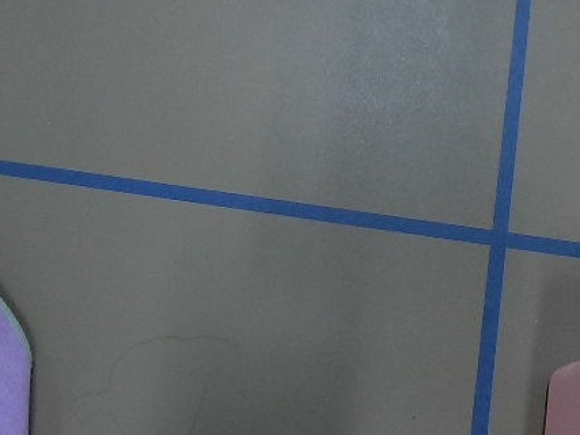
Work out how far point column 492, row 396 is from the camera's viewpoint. Approximately 37.2 cm
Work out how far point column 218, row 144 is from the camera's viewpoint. Approximately 42.9 cm
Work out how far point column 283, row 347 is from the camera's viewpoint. Approximately 39.3 cm
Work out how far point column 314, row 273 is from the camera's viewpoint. Approximately 40.2 cm
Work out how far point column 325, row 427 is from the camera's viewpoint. Approximately 37.9 cm
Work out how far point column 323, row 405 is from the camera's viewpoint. Approximately 38.2 cm
